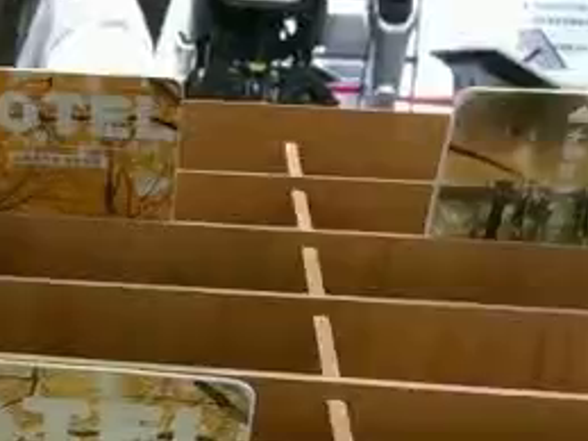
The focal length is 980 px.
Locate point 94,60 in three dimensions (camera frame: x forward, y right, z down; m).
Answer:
(0.783, -0.164, -0.131)

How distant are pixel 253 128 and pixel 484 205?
6.9 centimetres

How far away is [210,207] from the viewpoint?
24.8cm

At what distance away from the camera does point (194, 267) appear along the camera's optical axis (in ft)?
0.739

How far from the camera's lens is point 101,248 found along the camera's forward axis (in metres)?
0.222

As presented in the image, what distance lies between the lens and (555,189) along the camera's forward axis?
0.231 meters

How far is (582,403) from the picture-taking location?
0.184m

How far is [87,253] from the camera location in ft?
0.729

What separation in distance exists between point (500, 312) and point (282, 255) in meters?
0.048

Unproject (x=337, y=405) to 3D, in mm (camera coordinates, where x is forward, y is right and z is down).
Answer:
(180, 7, 33)

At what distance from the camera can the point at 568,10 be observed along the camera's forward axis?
5.463m

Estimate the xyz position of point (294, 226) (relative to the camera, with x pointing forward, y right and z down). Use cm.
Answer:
(23.9, -0.1, 0.1)

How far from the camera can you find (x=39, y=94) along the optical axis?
0.209 m

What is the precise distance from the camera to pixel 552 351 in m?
0.210
